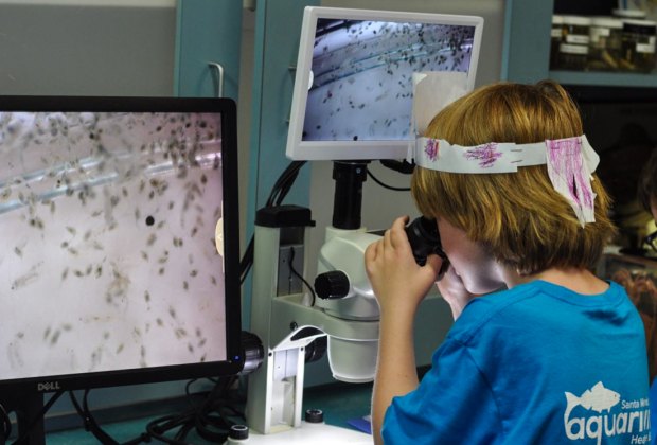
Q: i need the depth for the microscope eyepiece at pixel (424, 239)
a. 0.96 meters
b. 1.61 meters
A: b
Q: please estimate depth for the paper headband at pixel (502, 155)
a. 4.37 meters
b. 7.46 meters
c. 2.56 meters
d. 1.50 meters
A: d
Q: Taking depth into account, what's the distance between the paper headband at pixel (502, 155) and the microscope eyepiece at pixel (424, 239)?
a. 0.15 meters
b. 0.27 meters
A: a
